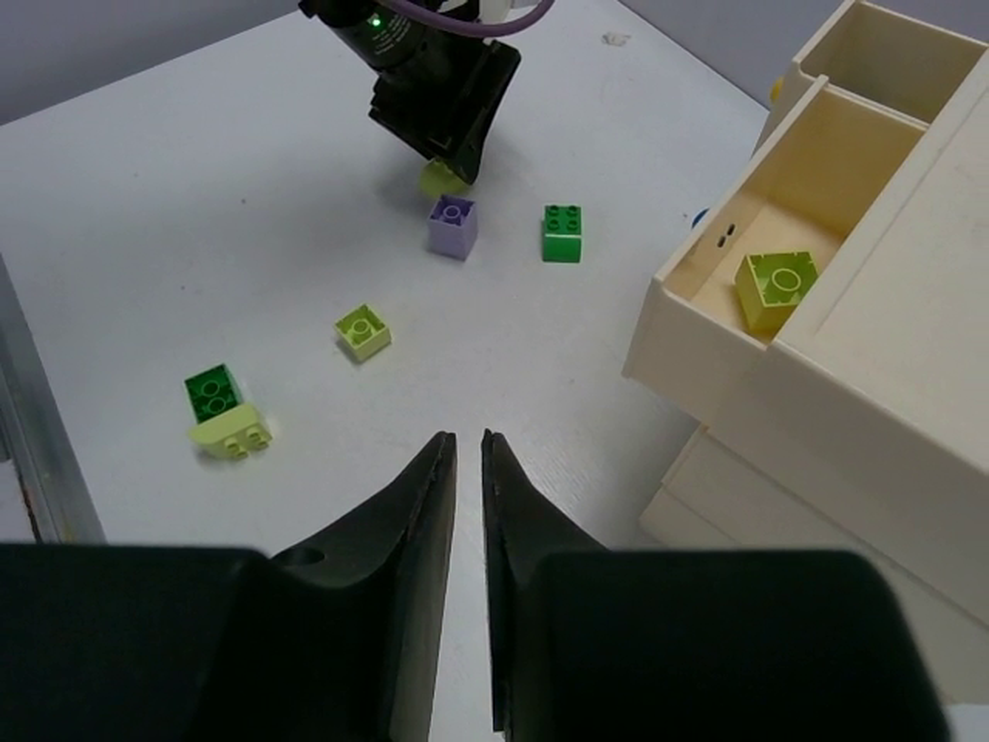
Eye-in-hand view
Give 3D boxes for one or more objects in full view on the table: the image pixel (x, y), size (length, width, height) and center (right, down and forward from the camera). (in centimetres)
1. green toy block: [214, 391], [3.7, 3.5, 2.2], [-21.1, 2.0, 45.9] cm
2. green toy block: [362, 330], [3.5, 3.3, 2.1], [-10.3, -2.8, 48.3] cm
3. green toy block: [561, 228], [4.5, 3.3, 2.2], [5.8, -11.8, 52.7] cm

